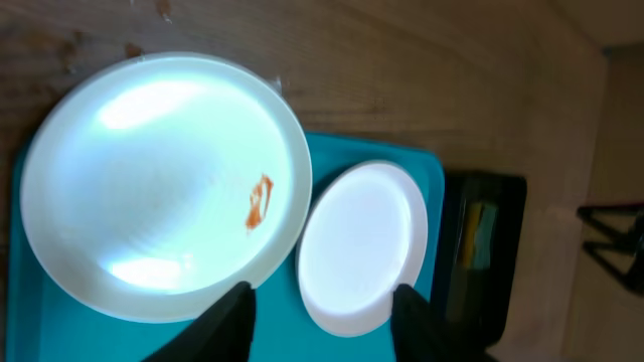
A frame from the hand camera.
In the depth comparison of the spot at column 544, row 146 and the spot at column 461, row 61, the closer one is the spot at column 461, row 61.
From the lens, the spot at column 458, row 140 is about 457 mm away.
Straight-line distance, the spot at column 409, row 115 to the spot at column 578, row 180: 640 mm.
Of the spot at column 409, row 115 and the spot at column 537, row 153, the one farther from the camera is the spot at column 537, row 153.
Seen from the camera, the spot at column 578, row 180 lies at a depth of 774 mm.
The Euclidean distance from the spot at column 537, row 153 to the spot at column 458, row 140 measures 275 mm.
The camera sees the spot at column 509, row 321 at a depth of 635 mm.
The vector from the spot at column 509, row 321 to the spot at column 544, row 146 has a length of 350 mm.
